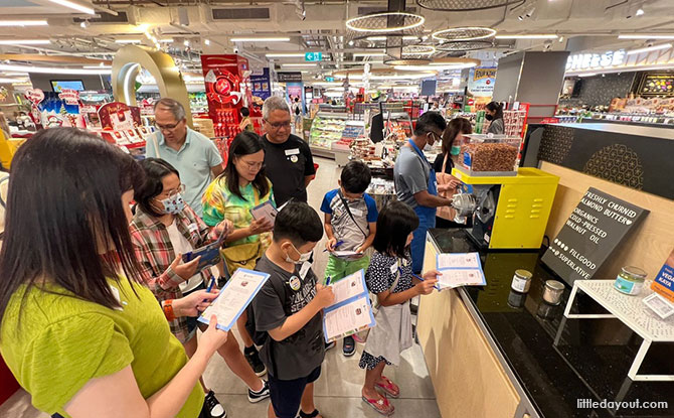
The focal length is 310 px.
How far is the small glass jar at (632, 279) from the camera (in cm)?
110.2
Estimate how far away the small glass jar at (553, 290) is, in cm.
136.9
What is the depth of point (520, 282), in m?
1.44
